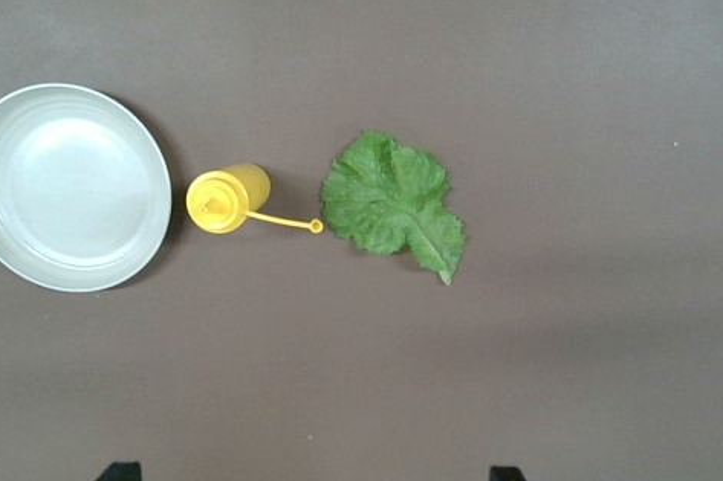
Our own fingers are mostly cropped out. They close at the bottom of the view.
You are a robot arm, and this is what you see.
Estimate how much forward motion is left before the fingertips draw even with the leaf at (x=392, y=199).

42.6 cm

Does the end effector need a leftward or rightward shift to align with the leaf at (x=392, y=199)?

right

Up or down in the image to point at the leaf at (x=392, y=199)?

up

